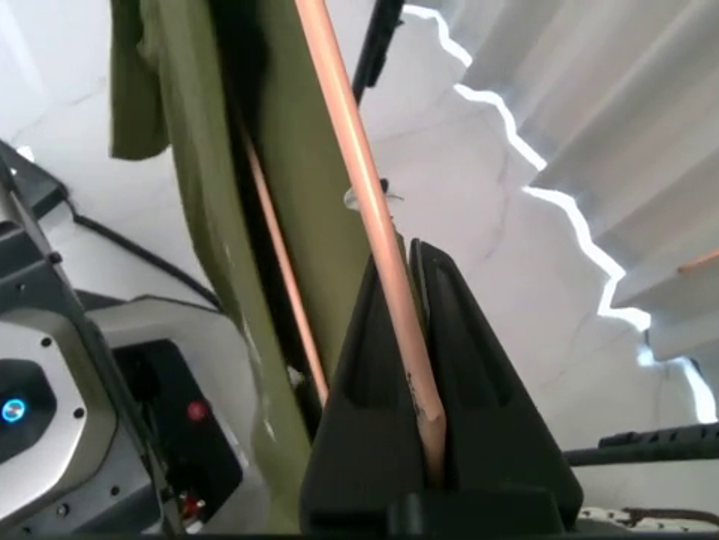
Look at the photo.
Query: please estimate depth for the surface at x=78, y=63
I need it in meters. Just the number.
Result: 1.25
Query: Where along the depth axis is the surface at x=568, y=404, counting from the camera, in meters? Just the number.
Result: 1.21
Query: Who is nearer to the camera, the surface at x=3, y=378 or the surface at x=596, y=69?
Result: surface at x=3, y=378
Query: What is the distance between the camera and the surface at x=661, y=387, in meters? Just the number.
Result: 1.28
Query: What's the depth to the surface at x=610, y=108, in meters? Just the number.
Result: 1.21
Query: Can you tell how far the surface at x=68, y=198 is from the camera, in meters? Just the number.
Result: 1.10
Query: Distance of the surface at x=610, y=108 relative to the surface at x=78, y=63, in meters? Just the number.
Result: 1.37
